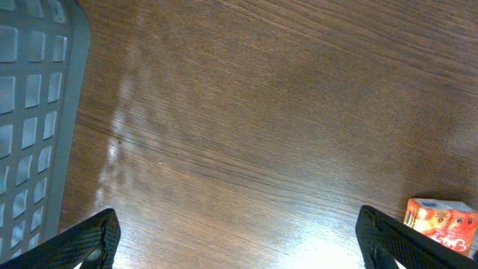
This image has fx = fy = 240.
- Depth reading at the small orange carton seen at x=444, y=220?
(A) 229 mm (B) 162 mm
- A
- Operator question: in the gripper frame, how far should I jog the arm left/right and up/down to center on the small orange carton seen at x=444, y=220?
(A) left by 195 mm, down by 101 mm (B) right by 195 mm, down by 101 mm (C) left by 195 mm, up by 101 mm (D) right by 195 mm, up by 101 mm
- B
